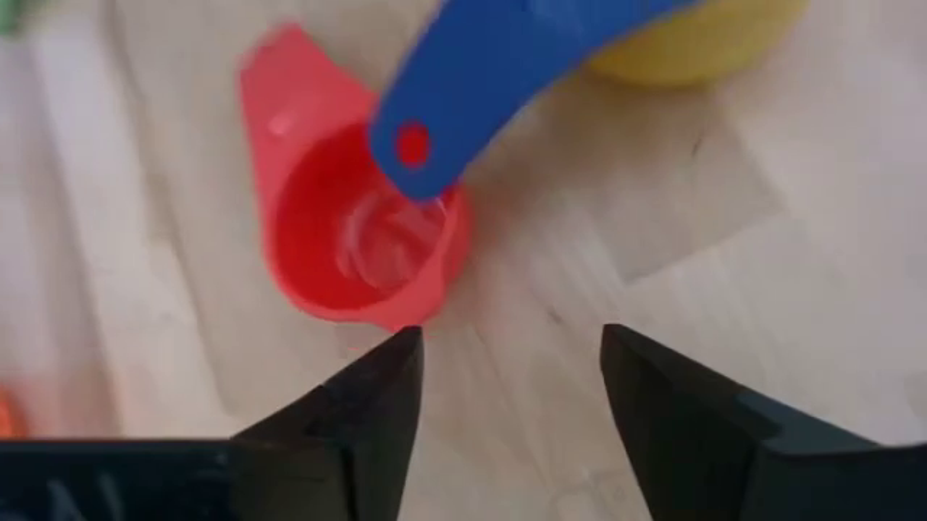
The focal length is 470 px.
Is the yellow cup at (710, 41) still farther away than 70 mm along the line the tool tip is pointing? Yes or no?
no
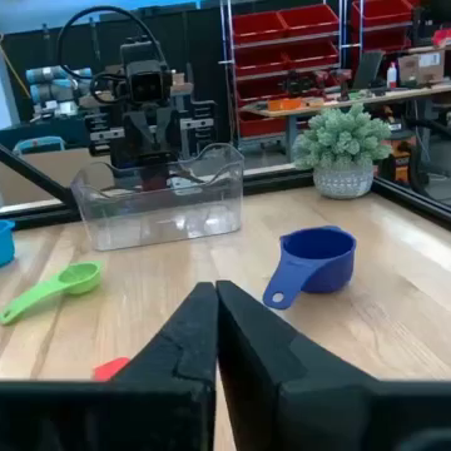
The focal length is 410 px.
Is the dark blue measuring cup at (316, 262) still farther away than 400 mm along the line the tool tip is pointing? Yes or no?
no
